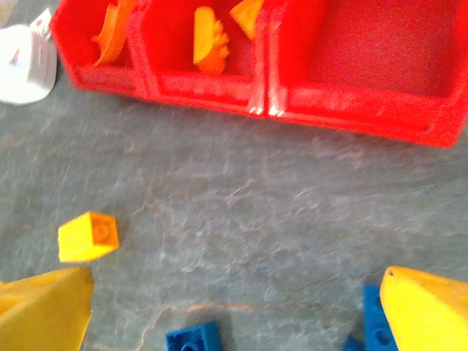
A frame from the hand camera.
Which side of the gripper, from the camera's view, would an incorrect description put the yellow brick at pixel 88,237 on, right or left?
Right.

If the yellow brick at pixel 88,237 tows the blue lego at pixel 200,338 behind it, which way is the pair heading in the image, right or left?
Left.

